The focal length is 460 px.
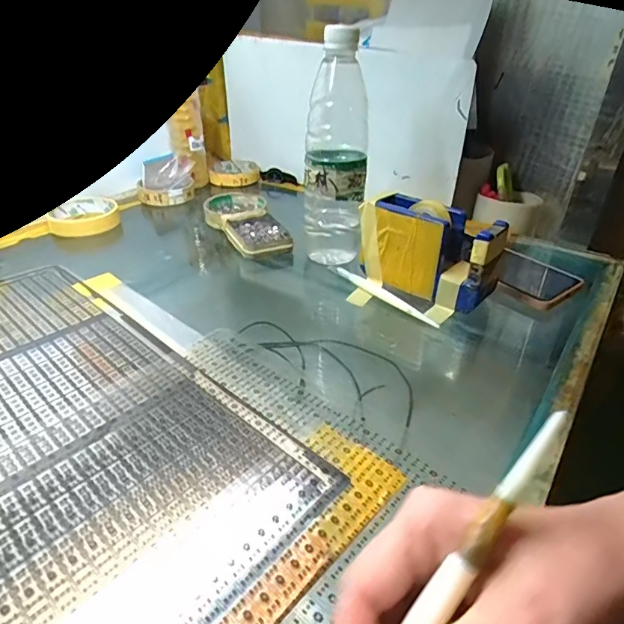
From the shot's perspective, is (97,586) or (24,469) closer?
(97,586)

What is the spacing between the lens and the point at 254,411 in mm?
315

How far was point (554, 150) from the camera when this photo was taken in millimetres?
625

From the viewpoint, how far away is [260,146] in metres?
0.82

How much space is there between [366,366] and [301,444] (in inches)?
13.63

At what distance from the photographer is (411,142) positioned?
62.1cm

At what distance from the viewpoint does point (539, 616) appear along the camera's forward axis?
0.450ft

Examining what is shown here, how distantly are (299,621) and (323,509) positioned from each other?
5.6 centimetres

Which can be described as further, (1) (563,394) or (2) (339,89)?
(2) (339,89)

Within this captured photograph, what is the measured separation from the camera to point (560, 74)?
0.61m

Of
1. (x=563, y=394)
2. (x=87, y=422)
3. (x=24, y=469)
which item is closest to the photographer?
(x=24, y=469)

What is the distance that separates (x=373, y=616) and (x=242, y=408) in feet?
0.58

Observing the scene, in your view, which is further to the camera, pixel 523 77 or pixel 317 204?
pixel 523 77

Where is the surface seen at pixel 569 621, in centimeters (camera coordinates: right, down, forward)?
(7.6, 9.1, 13.7)

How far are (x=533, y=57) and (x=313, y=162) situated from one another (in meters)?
0.39

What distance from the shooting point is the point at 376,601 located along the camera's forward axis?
16.1 centimetres

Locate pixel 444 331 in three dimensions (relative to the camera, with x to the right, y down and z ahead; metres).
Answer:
(0.195, 0.028, 0.683)

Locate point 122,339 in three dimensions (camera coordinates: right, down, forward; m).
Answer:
(-0.158, 0.023, 0.388)

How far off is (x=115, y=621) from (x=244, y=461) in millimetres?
99

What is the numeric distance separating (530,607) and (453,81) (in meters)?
0.56

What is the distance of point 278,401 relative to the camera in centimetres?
32.3

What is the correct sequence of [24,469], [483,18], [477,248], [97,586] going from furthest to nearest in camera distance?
[483,18], [477,248], [24,469], [97,586]

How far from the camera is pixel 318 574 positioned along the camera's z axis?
0.22 meters
